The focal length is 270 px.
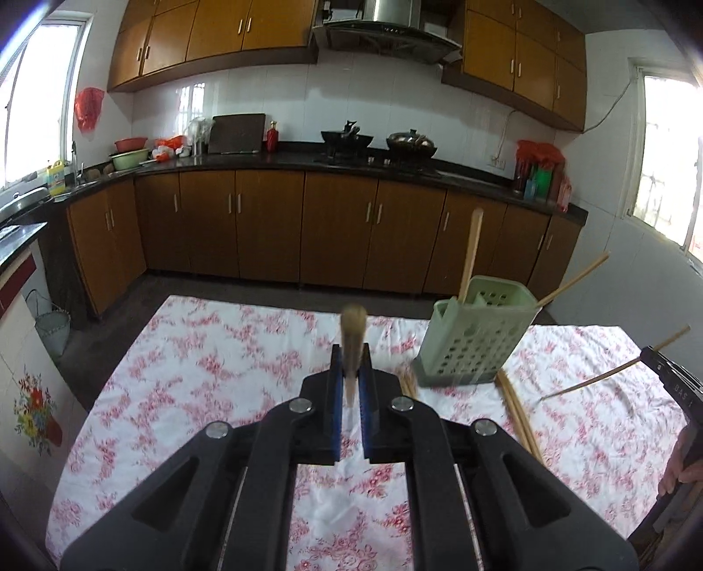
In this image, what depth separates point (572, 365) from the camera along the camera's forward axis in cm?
37.6

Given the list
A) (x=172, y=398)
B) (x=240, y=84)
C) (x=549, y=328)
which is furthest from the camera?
(x=240, y=84)

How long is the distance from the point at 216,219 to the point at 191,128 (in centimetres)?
83.4

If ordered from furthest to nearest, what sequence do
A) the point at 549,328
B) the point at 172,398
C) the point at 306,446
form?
the point at 549,328 > the point at 172,398 > the point at 306,446

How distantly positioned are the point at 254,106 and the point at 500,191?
68.20 inches

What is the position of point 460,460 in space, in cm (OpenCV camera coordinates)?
(3.3, 5.2, 6.3)

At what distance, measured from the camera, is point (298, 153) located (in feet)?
5.096

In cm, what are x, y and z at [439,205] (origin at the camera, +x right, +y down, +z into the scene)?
(47.0, -42.8, 133.1)

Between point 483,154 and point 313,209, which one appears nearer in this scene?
point 313,209

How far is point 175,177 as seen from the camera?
119.2cm

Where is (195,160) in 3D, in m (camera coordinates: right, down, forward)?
(-0.943, -0.767, 1.322)

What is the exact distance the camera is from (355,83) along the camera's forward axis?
142.7cm

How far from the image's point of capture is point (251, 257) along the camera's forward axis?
1471 millimetres

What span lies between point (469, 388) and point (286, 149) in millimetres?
1788

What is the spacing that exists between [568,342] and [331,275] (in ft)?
4.152

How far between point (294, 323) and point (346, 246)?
1076mm

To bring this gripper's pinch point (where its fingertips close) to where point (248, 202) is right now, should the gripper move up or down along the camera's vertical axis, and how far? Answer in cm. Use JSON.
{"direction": "up", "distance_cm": 47.5}

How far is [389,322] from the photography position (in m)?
0.441

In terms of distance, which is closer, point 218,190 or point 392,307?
point 218,190

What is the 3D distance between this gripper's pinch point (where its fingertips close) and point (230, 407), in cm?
21.7

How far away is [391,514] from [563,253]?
6.545 ft

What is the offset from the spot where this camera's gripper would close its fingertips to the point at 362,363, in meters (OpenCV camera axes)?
(0.005, -0.004, -0.026)

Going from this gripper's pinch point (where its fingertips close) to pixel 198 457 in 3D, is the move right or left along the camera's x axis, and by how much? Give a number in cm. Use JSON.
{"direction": "left", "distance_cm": 4.0}

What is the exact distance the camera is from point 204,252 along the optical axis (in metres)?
1.440

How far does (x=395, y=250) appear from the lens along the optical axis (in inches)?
57.79

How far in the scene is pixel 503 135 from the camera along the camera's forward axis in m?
1.565

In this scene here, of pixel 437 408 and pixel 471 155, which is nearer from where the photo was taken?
pixel 437 408
